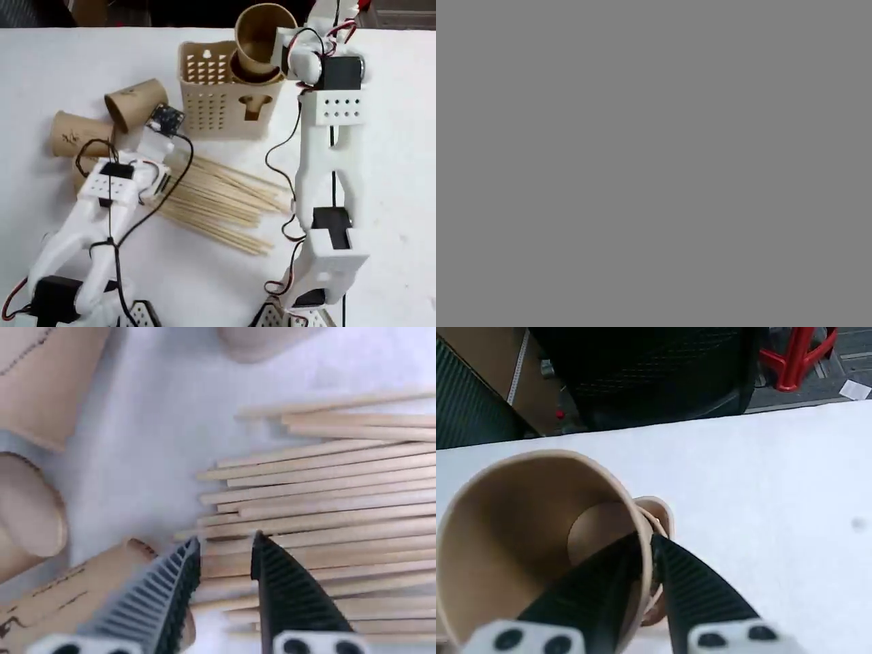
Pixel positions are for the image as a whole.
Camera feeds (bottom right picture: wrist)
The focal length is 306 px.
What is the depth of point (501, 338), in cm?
112.4
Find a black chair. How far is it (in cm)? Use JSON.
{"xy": [641, 367], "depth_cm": 59.7}
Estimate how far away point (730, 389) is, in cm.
73.7
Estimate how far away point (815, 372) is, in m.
1.300
